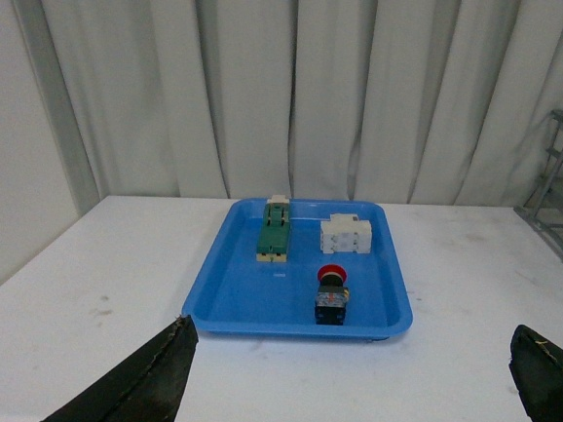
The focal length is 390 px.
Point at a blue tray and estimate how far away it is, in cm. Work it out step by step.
Pixel: (241, 294)
Endpoints: (202, 264), (399, 272)
Apparent size = sqrt((399 - 202)**2 + (272 - 264)**2) = 197 px
True size ~ 26.1 cm
Distance from the camera = focal length * true size / apparent size = 390 * 26.1 / 197 = 51.7 cm
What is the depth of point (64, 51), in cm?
61.4
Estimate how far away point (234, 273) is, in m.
0.56
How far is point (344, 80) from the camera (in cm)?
61.9
